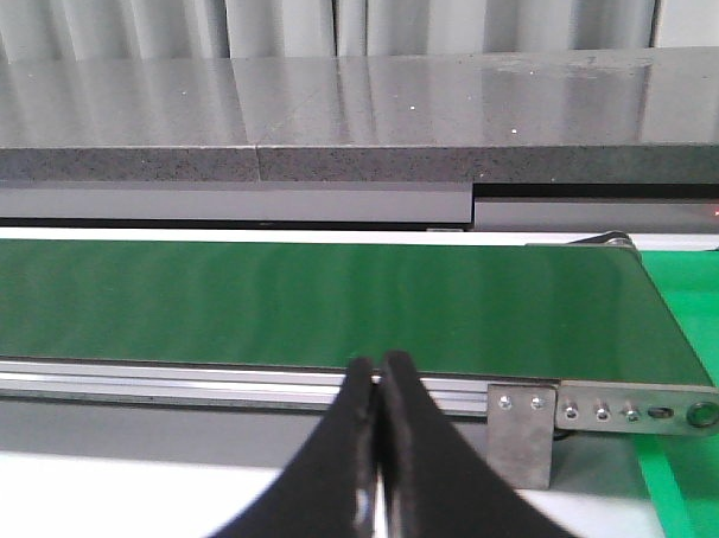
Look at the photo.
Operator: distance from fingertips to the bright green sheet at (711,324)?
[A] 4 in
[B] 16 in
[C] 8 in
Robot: [B]
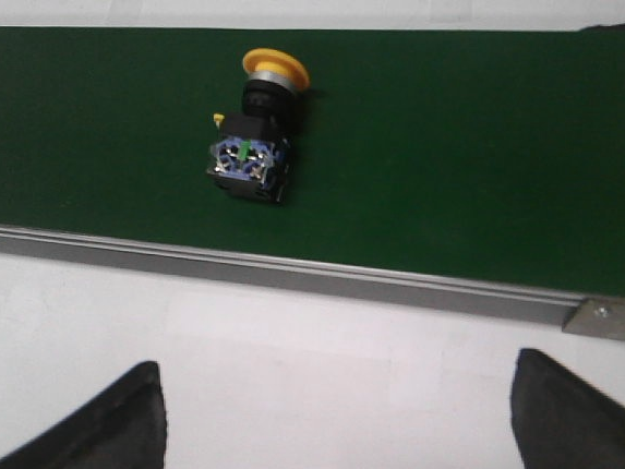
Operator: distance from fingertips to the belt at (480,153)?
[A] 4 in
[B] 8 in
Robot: [B]
